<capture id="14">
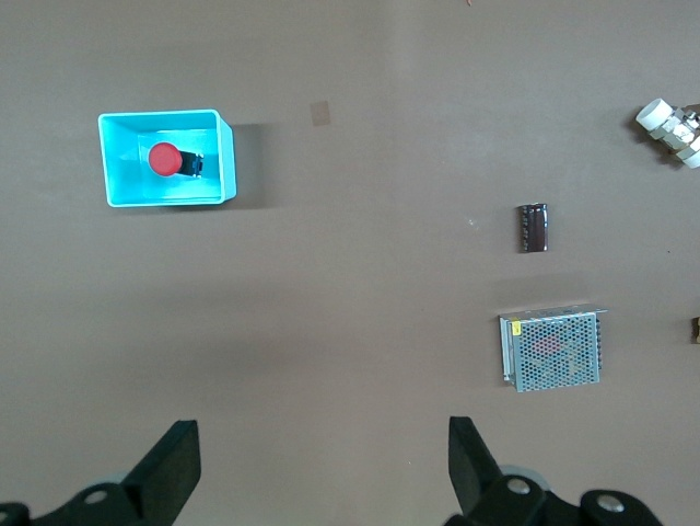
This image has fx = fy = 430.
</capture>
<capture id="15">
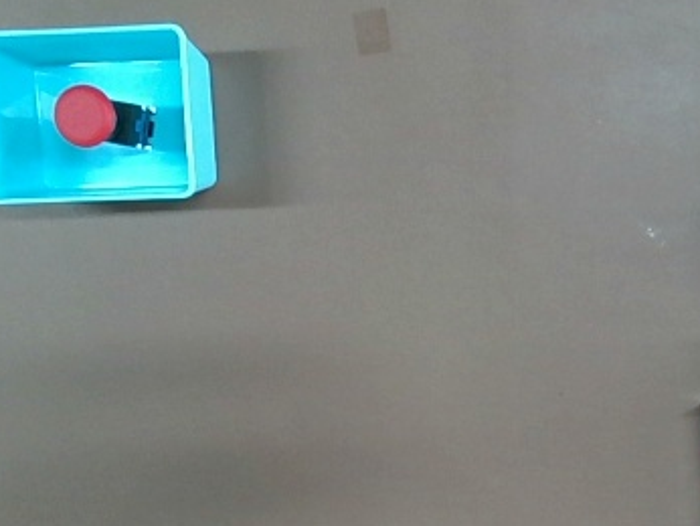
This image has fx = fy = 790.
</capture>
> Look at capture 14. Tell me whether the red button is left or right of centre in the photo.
left
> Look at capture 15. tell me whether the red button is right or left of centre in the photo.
left
